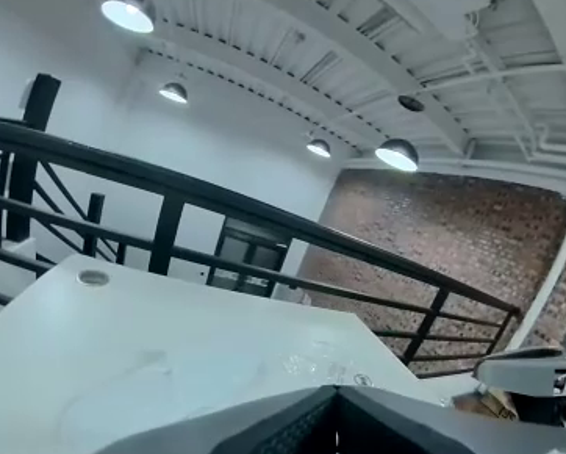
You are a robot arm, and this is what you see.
From this vantage point, how far off is pixel (x=377, y=105)? In m, please. A rough figure will do. Answer in JSON.
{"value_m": 3.8}
Can you see whether pixel (x=410, y=179) or pixel (x=487, y=152) is farther from the camera? Answer in JSON.
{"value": "pixel (x=410, y=179)"}
camera to pixel (x=415, y=309) distance pls
In m, please. A rough figure will do. Answer in JSON.
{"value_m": 1.1}
What's the range from the camera to pixel (x=230, y=102)? In m, please. A rough figure will do. Answer in JSON.
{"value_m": 5.6}
What's farther from the viewpoint: pixel (x=172, y=79) or pixel (x=311, y=266)? Answer in JSON.
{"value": "pixel (x=311, y=266)"}
How long would a straight line from pixel (x=172, y=79) to pixel (x=487, y=152) be? In m, please. A rough figure will do. Answer in JSON.
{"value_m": 6.4}
Distance of pixel (x=377, y=105) relative to pixel (x=415, y=309)? In m, please. A rough figure will do. Answer in JSON.
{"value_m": 3.8}
How long would a straight line from pixel (x=230, y=102) to pixel (x=410, y=179) be? In m, please. A rough figure will do. Answer in JSON.
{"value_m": 4.4}
